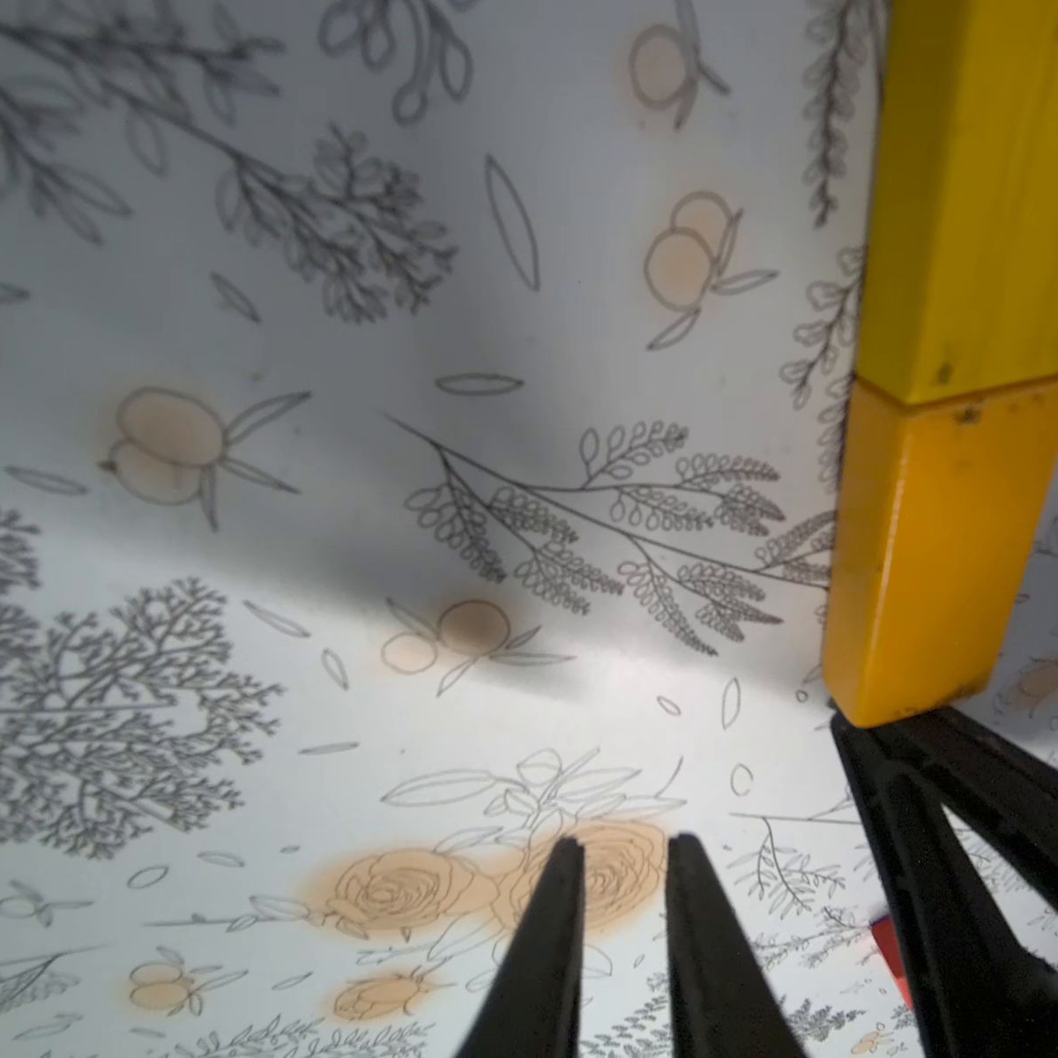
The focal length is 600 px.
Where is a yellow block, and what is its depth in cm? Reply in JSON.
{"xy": [947, 468], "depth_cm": 8.6}
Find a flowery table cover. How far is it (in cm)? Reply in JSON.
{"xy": [312, 339], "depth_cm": 7.2}
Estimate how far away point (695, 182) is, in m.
0.07
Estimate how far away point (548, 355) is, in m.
0.08
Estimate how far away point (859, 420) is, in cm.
9.1
